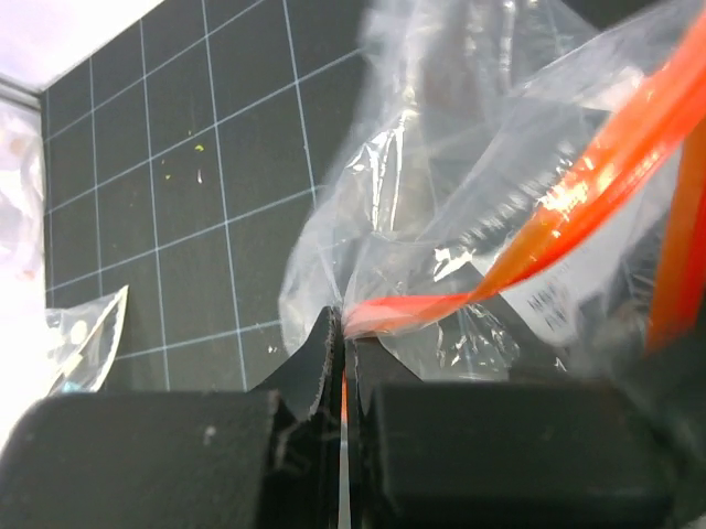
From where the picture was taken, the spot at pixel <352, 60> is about 37.6cm away.
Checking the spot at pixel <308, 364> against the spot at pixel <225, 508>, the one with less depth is the spot at pixel <225, 508>.
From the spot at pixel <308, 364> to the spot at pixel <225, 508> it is 6.7cm.
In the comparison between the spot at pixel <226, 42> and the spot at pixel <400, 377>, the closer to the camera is the spot at pixel <400, 377>.
